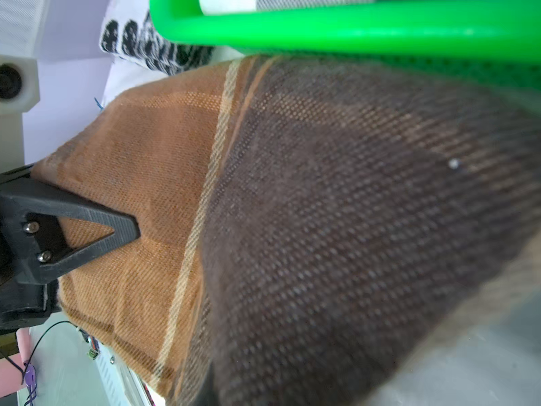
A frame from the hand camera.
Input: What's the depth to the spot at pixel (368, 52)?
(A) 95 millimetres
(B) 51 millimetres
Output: A
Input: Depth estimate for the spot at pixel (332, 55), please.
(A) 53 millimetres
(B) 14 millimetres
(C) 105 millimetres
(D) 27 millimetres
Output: C
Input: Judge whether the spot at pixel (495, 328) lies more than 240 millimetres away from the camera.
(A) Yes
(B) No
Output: B
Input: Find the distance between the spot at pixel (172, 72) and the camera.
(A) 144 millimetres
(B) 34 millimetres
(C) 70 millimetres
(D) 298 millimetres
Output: D
